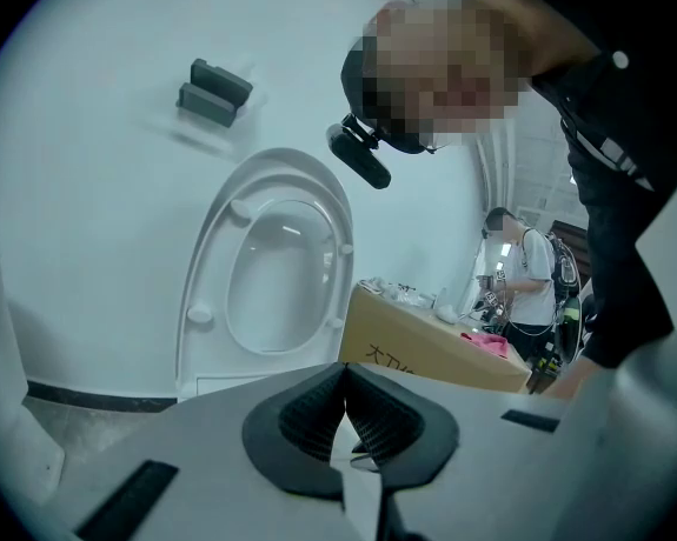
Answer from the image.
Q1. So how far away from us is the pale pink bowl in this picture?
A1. No pale pink bowl in this image.

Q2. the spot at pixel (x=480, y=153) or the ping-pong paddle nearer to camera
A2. Not in the image.

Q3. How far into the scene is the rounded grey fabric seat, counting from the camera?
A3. Rounded grey fabric seat not visible.

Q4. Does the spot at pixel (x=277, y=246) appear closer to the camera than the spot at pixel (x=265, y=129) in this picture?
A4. Yes.

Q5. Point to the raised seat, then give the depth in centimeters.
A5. (x=274, y=271), 41.1 centimeters

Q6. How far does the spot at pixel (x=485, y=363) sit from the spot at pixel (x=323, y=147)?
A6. 102.2 centimeters.

